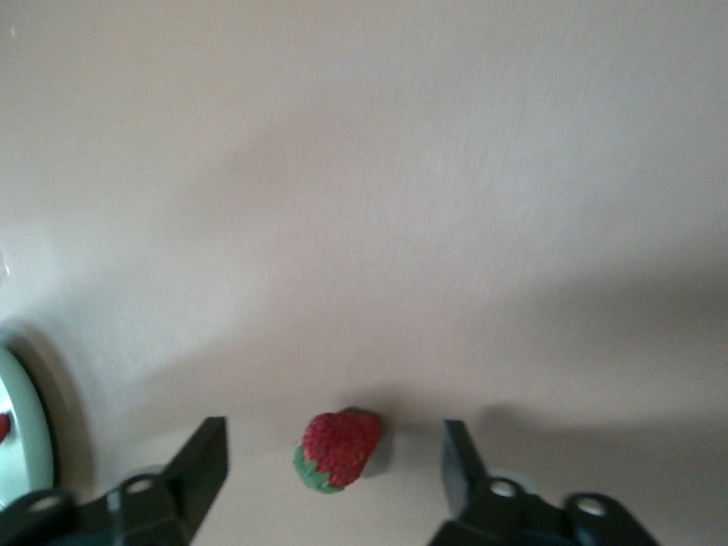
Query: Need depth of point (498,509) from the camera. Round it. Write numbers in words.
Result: four inches
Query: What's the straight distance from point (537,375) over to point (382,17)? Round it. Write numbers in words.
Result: six inches
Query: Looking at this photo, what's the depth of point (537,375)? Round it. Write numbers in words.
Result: six inches
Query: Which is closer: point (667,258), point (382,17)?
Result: point (667,258)
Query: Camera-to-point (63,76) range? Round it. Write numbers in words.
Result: eleven inches
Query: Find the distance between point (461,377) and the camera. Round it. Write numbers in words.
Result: seven inches
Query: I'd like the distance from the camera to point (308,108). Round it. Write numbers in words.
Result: seven inches
